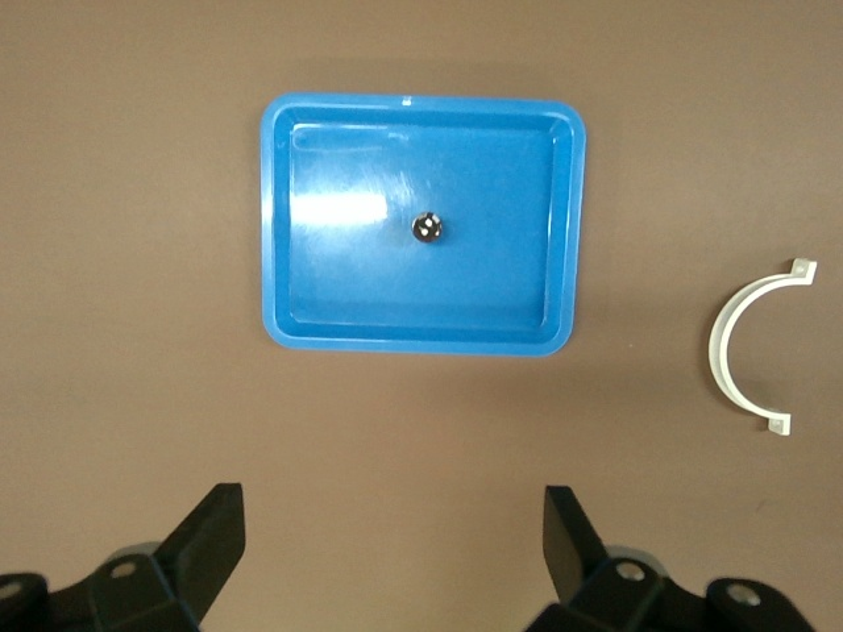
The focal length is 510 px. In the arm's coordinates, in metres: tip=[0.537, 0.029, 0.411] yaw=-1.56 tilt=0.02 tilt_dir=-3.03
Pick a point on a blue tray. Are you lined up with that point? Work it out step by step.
Blue tray: pixel (341, 265)
Going straight down, the gripper lands at: (415, 340)
Gap right in the picture ≈ -0.081 m
Gap up in the picture ≈ 0.082 m
Picture right, in the arm's axes = (cos(yaw), sin(yaw)) = (cos(-1.56), sin(-1.56)) = (0.011, -1.000)
Picture up, in the arm's axes = (-sin(yaw), cos(yaw)) = (1.000, 0.011)
Move = gap right · picture right + gap up · picture up = -0.081 · (0.011, -1.000) + 0.082 · (1.000, 0.011) = (0.081, 0.082) m
New position = tip + move = (0.537, 0.029) + (0.081, 0.082) = (0.618, 0.111) m
Length of the move = √(0.081² + 0.082²) = 0.115 m
Lined up (within 0.02 m)? 0.115 ≥ 0.02, so no
